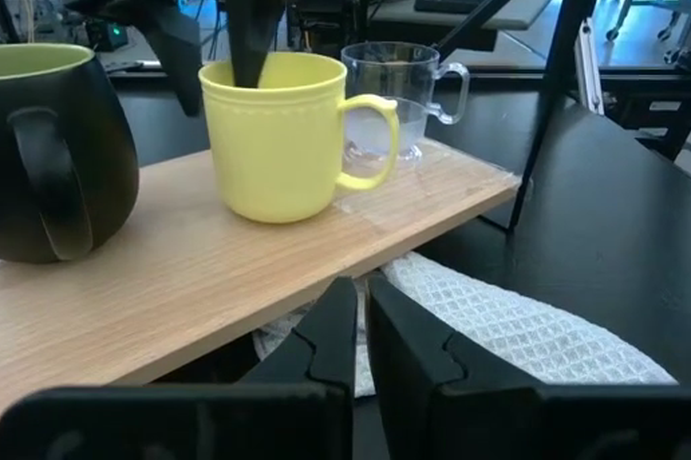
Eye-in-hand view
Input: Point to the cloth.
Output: (518,329)
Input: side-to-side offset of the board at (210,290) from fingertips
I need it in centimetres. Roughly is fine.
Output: Left by 7 cm
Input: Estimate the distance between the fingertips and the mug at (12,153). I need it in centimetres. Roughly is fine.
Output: Approx. 18 cm
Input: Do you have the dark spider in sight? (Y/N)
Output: N
